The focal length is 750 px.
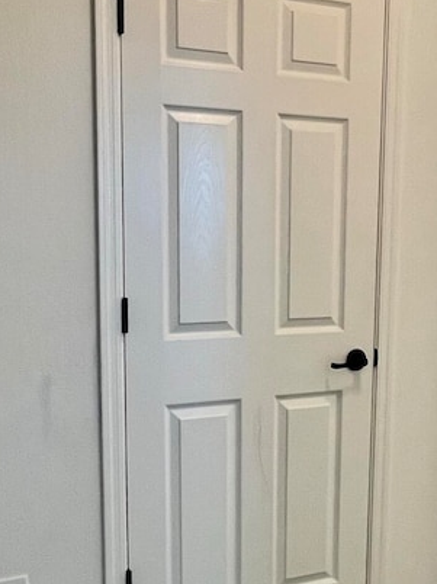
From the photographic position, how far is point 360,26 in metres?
2.19

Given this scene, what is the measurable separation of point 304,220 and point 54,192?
698 millimetres

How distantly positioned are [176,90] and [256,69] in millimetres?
237

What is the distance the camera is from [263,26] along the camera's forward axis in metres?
2.09

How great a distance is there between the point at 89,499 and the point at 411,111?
1471 millimetres

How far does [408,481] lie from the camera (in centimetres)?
237

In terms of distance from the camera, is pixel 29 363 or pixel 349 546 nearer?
pixel 29 363

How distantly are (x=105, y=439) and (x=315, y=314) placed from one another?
704 millimetres

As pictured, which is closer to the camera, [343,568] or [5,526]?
[5,526]

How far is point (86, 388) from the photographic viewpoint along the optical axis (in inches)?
78.7

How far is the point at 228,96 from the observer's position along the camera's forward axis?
81.6 inches

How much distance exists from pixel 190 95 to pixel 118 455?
98 cm

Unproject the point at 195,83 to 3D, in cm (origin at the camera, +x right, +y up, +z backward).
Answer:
(-6, 55, -204)

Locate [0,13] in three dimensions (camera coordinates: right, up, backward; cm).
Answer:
(-51, 65, -187)

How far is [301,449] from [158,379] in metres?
0.50

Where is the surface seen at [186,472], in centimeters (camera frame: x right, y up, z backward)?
(-9, -52, -211)

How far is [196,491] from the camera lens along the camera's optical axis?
213cm

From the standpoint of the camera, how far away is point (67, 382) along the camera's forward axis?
6.50 ft

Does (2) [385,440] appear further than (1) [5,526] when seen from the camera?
Yes

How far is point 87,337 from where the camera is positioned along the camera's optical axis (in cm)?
199

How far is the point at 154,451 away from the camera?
207 centimetres
